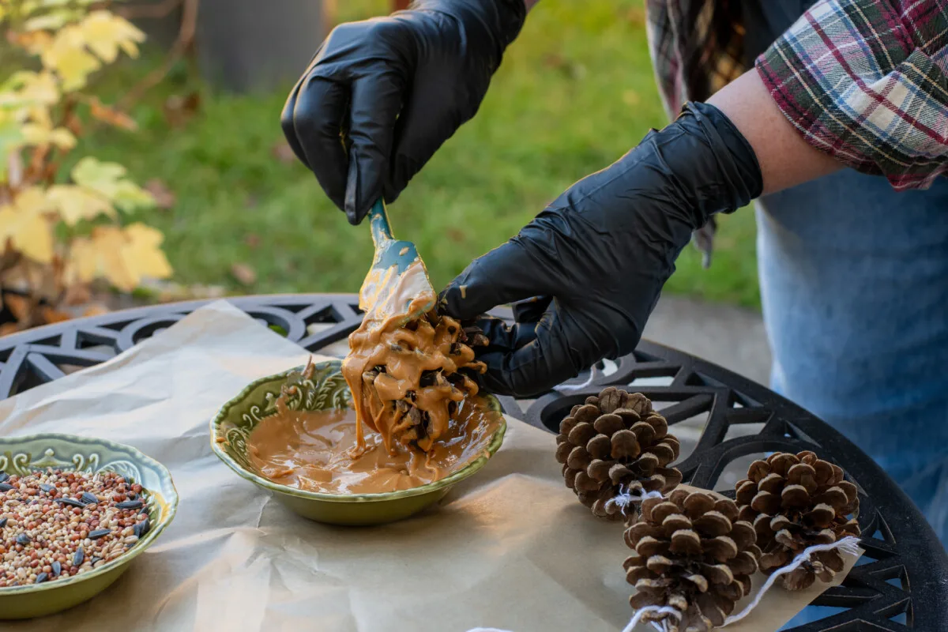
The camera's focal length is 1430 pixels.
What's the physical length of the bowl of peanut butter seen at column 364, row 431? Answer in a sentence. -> End to end, the bowl of peanut butter seen at column 364, row 431 spans about 6 in.
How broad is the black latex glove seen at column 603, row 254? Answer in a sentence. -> Measured across, the black latex glove seen at column 603, row 254 comes to 3 in.
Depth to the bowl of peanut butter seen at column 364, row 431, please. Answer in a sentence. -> As far as I can tell, the bowl of peanut butter seen at column 364, row 431 is 32 in from the camera.
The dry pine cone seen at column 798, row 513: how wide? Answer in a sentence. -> For the dry pine cone seen at column 798, row 513, the width is 3 in.
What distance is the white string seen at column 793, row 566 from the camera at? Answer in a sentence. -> The distance between the camera and the white string seen at column 793, row 566 comes out to 28 in.
